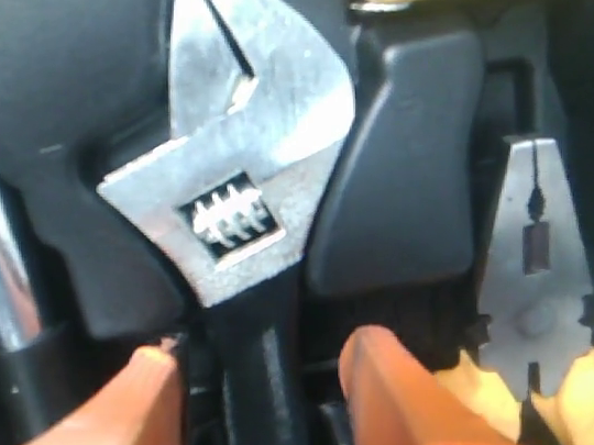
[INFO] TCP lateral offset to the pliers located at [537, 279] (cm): right by 5.9
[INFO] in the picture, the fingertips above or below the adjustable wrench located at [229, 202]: below
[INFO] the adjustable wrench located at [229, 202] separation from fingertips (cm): 3.9
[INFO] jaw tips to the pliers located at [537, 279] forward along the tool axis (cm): 0.9
